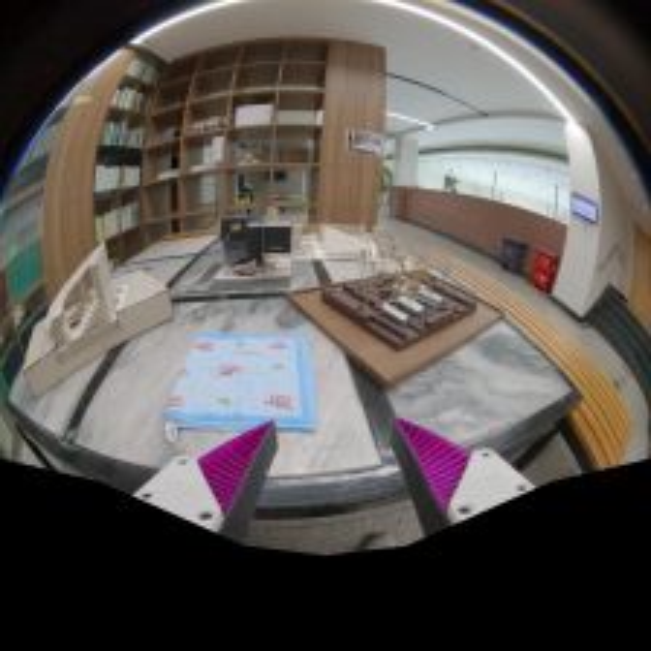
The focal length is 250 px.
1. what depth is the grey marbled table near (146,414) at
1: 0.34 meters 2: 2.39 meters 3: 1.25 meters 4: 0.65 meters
1
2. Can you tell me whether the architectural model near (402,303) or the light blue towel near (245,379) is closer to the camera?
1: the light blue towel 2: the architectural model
1
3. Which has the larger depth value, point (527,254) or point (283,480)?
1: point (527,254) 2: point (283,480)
1
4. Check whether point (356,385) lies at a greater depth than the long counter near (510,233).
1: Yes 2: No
2
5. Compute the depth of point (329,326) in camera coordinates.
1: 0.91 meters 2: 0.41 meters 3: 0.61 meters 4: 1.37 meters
3
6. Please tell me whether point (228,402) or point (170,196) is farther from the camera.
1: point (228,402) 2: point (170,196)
2
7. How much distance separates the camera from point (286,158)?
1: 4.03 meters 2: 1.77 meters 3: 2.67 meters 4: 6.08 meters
3
